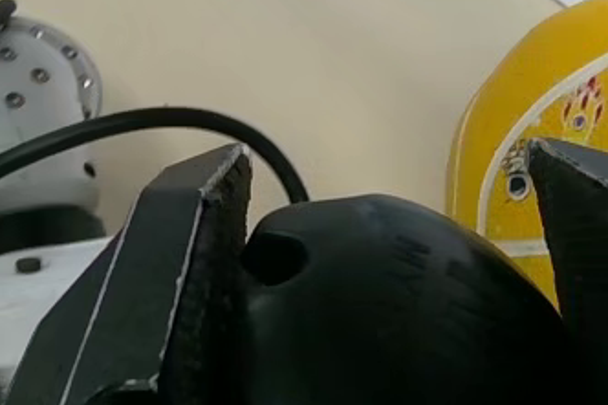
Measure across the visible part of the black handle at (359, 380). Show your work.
True size ~ 3.5 cm
Edge pixels: (244, 380), (568, 380)
Size in the image = 568 - 244 = 324 px
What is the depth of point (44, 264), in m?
0.17
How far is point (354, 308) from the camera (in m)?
0.07
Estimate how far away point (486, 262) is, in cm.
8.4
